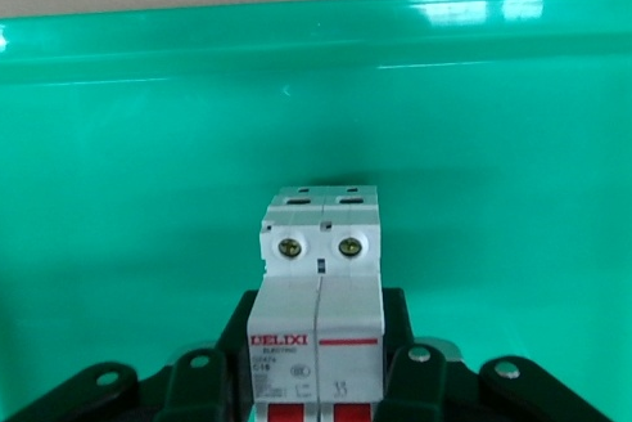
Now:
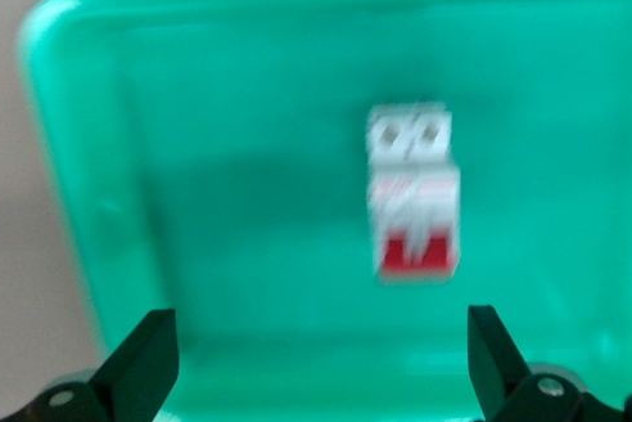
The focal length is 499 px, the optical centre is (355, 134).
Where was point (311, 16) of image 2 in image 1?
[206, 74]
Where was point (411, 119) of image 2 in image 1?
[330, 219]
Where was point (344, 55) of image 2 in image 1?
[252, 125]
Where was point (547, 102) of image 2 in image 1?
[514, 184]
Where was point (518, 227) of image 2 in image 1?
[481, 339]
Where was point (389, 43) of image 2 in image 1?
[310, 109]
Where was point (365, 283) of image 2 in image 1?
hidden
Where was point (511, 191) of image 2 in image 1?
[471, 295]
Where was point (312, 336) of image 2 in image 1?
out of view
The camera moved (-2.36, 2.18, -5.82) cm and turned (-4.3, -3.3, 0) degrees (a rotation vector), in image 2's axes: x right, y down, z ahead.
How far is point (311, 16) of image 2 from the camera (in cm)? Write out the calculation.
Match in image 1: (206, 74)
Lens distortion: small
With the camera's turn undone = (206, 74) rotated by (4.3, 3.3, 0) degrees = (235, 37)
Disparity in x = 235 - 311 = -76 px
Pixels from centre = 235 - 355 = -120 px
Depth = (focal length · move right - pixels from centre · move ahead) / disparity = (499 · (-2.36) - (-120) · (-5.82)) / (-76) = (-1177.64 - 698.4) / (-76) = -1876.04 / (-76) = 24.7 cm
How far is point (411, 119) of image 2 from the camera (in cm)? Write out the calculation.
Match in image 1: (330, 219)
Lens distortion: small
With the camera's turn undone = (330, 219) rotated by (4.3, 3.3, 0) degrees = (359, 181)
Disparity in y = 181 - 119 = 62 px
Pixels from centre = 181 - 134 = 47 px
Depth = (focal length · move down - pixels from centre · move ahead) / disparity = (499 · 2.18 - 47 · (-5.82)) / 62 = (1087.82 - (-273.54)) / 62 = 1361.36 / 62 = 22.0 cm
